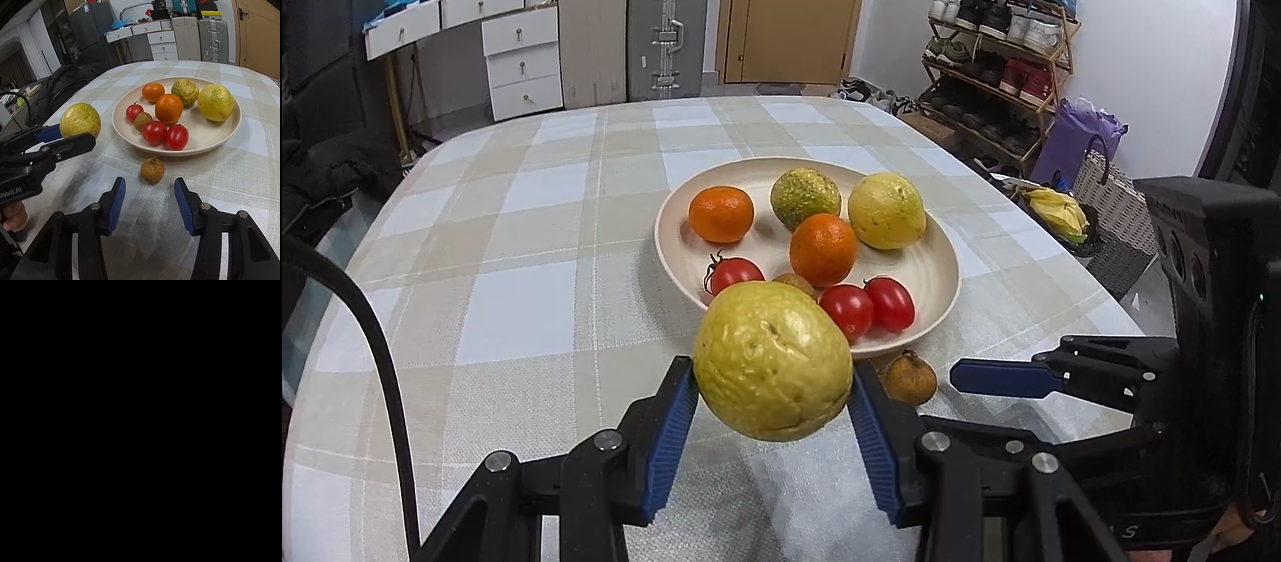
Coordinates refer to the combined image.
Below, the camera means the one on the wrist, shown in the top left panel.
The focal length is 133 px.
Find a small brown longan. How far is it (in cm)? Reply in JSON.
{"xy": [152, 170], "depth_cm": 12.9}
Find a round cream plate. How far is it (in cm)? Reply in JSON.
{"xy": [207, 133], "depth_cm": 16.8}
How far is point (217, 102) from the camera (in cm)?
14.3
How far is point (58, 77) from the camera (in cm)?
59.2
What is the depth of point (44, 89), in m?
0.544
